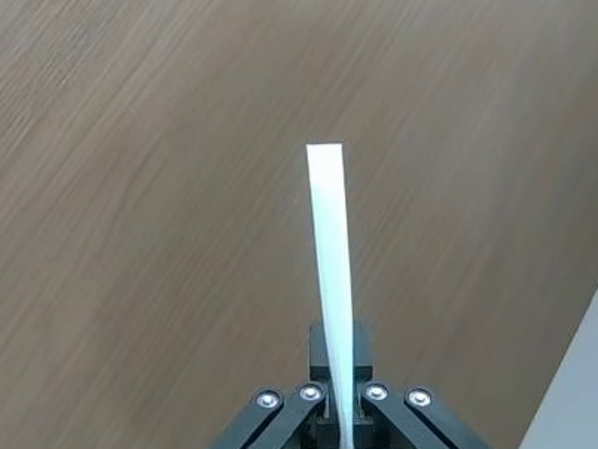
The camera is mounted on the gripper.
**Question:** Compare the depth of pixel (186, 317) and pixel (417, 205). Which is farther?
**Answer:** Pixel (417, 205).

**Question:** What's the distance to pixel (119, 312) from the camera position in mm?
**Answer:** 346 mm.

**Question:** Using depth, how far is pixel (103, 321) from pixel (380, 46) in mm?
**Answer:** 258 mm.

